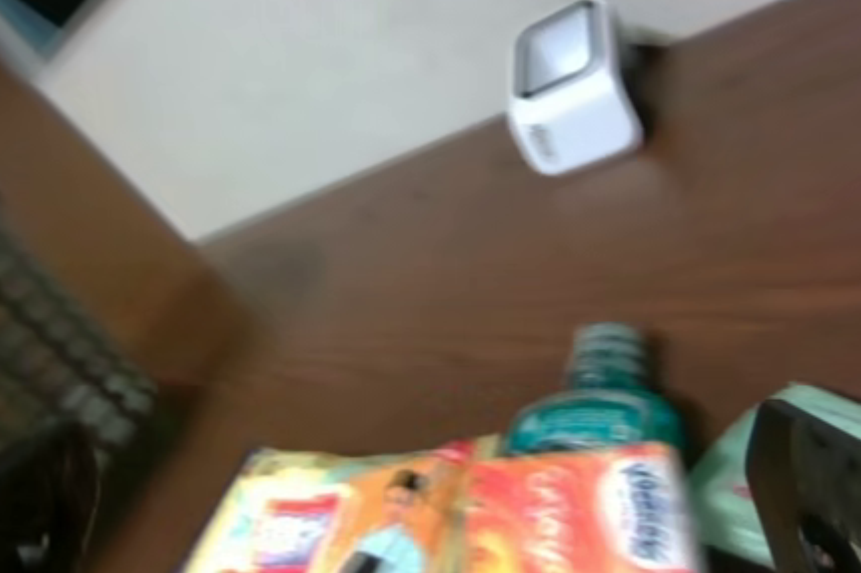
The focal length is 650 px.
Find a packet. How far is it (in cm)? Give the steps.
Pixel: (580, 526)
Edges: (468, 518), (688, 518)
Size in the image = 688 - 468 = 220 px
Actual size ~ 7.1 cm
Depth = focal length * actual size / size in the image = 650 * 7.1 / 220 = 21.0 cm
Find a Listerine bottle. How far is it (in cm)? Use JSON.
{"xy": [610, 412], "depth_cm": 26.4}
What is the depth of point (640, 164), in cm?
46.0
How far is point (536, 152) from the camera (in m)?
0.500
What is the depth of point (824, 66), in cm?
41.3
